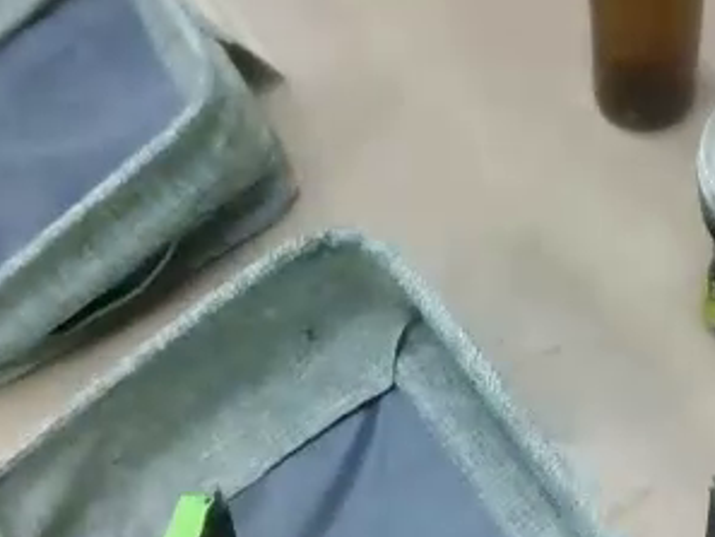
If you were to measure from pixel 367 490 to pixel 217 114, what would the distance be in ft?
0.598

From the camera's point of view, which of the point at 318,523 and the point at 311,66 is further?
the point at 311,66

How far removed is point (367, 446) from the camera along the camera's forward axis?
1.284 ft

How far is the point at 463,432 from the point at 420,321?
0.178 feet

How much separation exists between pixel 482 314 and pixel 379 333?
5.2cm

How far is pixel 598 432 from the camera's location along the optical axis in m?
0.373

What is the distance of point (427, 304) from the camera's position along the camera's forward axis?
0.318 m

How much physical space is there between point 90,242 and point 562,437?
9.31 inches

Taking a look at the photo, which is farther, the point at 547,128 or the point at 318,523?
the point at 547,128

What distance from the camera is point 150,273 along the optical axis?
17.27 inches

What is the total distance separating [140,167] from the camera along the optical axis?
38.4 cm

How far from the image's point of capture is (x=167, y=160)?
1.290ft

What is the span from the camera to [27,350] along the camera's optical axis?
438mm

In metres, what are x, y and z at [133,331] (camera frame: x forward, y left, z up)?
(0.459, 0.121, -0.033)

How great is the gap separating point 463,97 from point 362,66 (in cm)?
6.6

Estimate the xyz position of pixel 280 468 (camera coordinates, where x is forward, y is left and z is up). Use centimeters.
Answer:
(39.8, 3.7, -9.2)

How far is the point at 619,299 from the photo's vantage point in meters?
0.396

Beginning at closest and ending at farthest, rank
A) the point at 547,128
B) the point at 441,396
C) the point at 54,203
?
the point at 441,396
the point at 547,128
the point at 54,203

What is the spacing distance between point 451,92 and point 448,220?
0.080 metres

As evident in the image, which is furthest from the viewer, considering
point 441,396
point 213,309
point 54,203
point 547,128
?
point 54,203

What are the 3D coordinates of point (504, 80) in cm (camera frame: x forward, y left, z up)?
(46.5, -7.9, 10.3)

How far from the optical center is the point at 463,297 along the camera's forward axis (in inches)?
16.43

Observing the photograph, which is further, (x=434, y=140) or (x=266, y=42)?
(x=266, y=42)
